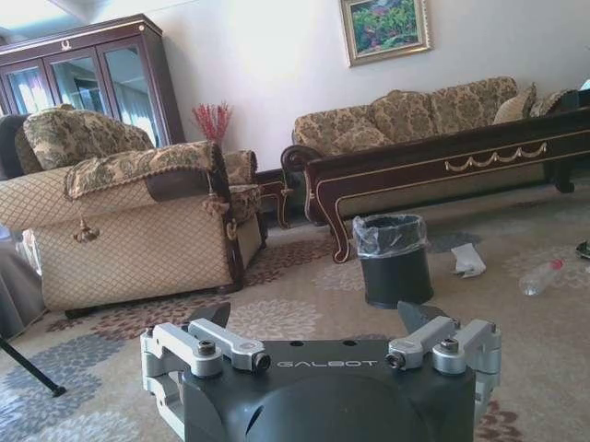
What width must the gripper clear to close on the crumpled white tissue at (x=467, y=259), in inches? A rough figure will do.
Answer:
It measures about 4 inches.
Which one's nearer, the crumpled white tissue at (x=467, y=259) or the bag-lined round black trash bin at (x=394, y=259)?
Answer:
That would be the bag-lined round black trash bin.
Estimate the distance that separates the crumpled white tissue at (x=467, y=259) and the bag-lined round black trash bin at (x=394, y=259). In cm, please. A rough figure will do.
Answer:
Estimated: 37 centimetres.
